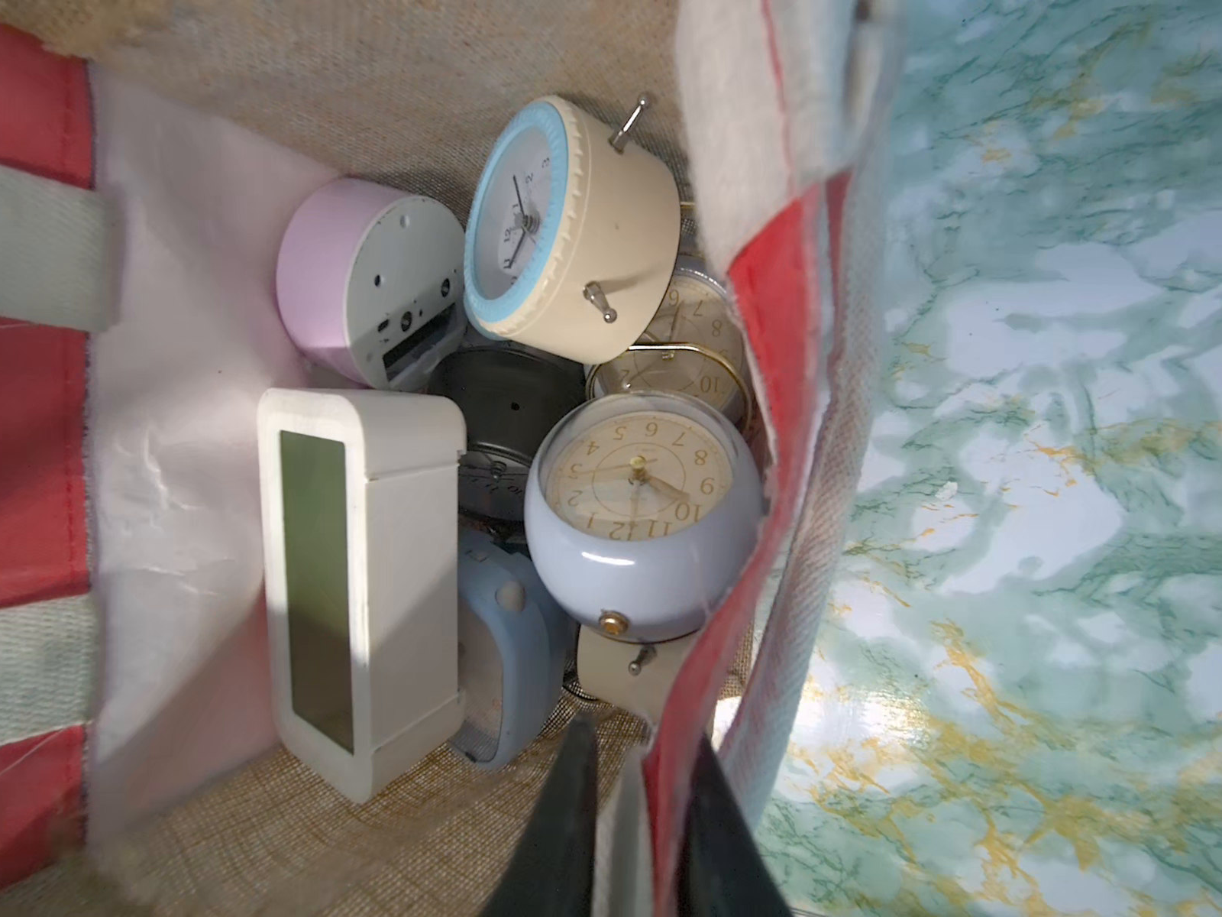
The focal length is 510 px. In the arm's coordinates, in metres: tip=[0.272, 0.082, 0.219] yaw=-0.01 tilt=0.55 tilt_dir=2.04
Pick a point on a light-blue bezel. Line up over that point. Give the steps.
Light-blue bezel: at (557, 187)
Going straight down, the gripper lands at: (670, 628)
Offset right in the image: about -0.036 m
Offset up in the image: about 0.133 m
Image right, in the arm's axes = (cos(yaw), sin(yaw)) = (cos(-0.01), sin(-0.01)) = (1.000, -0.010)
Image up, in the arm's axes = (-sin(yaw), cos(yaw)) = (0.010, 1.000)
Move = offset right * image right + offset up * image up = -0.036 * (1.000, -0.010) + 0.133 * (0.010, 1.000) = (-0.035, 0.133) m
Target = tip + move = (0.272, 0.082) + (-0.035, 0.133) = (0.237, 0.215) m
Distance to move = sqrt((-0.035)^2 + 0.133^2) = 0.138 m
Lined up already (within 0.02 m)? 0.138 >= 0.02, so no
